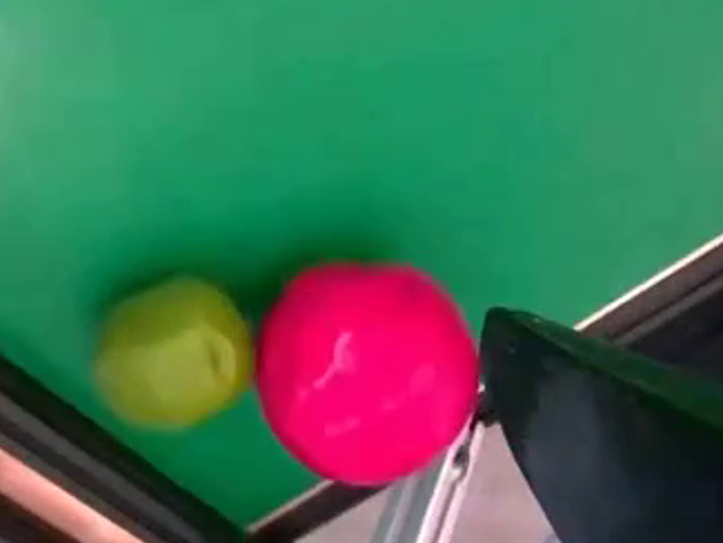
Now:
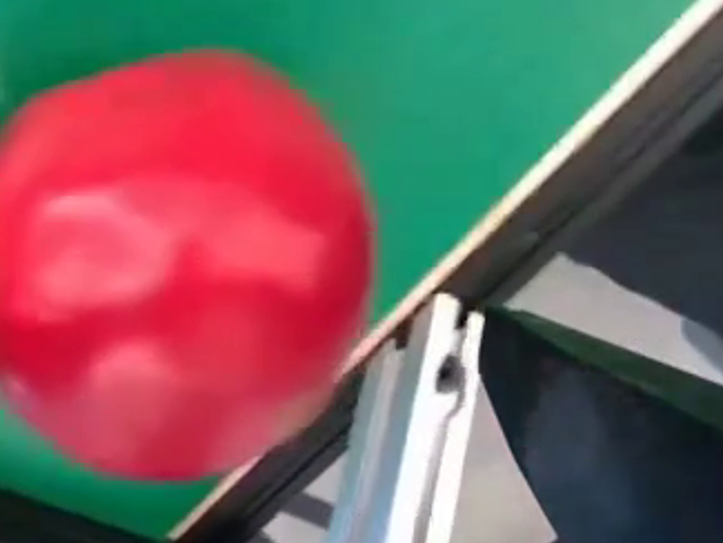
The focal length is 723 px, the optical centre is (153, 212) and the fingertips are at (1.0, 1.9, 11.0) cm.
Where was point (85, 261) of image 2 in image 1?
[331, 370]
